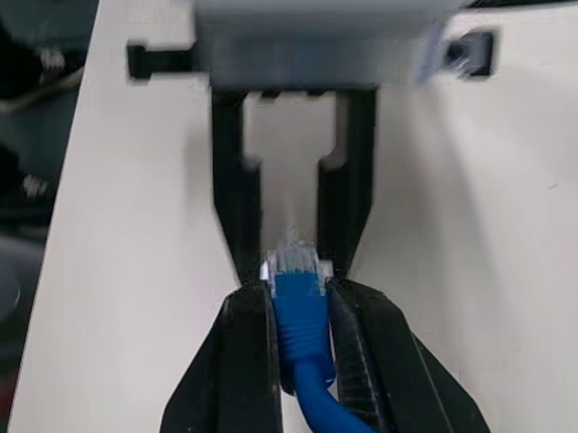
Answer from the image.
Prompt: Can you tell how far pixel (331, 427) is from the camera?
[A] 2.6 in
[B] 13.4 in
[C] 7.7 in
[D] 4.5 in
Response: A

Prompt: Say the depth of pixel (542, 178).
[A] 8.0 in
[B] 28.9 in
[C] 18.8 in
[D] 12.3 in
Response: A

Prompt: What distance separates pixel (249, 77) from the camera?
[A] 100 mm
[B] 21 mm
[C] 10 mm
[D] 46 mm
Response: A

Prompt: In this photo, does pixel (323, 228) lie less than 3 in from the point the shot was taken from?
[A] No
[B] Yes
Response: A

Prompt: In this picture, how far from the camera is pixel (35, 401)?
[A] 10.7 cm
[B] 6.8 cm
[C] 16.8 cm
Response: C

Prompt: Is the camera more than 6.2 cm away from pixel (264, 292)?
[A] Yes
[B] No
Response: A

